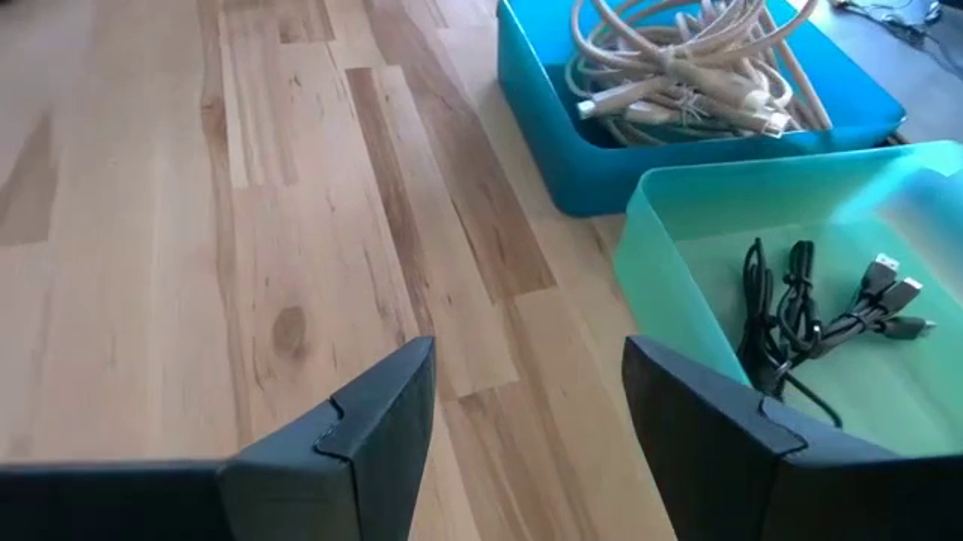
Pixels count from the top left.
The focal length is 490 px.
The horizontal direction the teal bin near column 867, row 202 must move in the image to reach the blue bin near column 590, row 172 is left.
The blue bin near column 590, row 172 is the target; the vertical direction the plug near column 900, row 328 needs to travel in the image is up.
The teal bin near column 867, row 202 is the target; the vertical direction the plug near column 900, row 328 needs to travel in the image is up.
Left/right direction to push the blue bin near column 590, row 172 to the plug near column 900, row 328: right.
